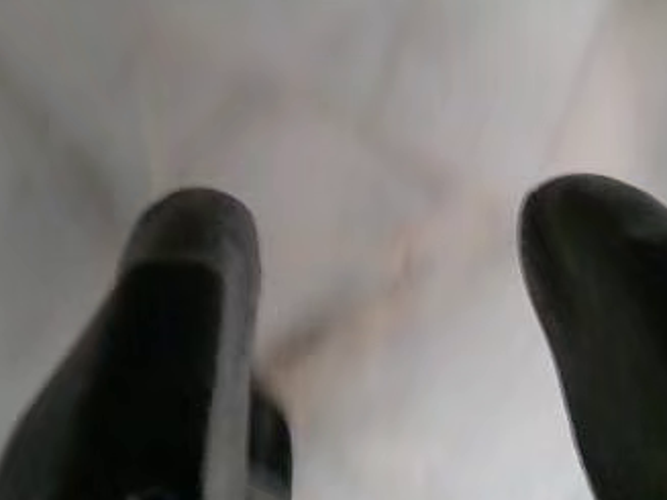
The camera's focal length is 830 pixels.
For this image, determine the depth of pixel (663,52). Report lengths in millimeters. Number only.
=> 659
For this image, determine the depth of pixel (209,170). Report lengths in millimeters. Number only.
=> 649
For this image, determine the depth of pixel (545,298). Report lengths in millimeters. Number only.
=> 97
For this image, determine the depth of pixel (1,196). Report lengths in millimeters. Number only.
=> 643
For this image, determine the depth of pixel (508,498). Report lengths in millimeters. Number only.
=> 650
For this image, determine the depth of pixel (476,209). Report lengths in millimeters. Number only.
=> 654
